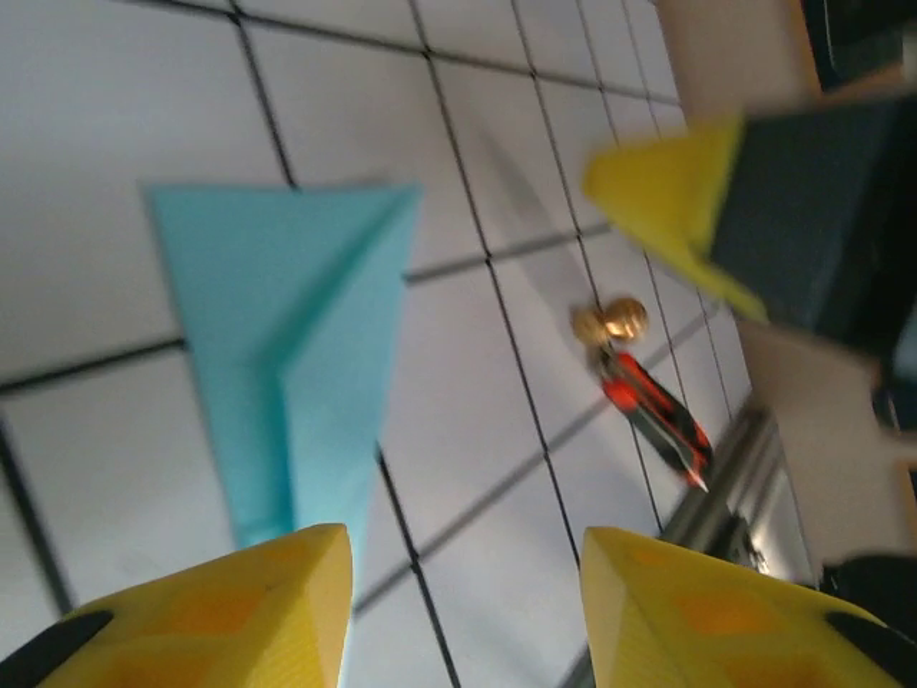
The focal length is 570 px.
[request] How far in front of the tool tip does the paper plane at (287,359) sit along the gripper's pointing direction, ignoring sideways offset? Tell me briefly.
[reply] Around 3.7 inches to go.
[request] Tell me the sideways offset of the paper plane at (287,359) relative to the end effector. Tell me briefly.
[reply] 2.2 inches to the left or so.
